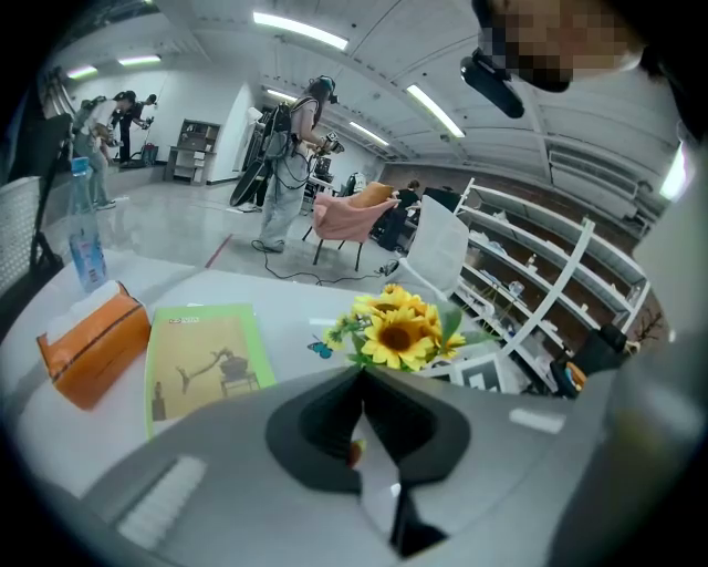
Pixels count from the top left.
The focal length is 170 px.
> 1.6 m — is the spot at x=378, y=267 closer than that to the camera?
No.
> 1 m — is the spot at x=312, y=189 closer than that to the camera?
No.
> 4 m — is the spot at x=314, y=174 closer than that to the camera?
Yes.
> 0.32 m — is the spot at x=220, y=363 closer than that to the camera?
Yes.
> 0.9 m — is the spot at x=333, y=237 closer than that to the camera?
No.
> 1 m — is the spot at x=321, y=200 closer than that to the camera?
No.
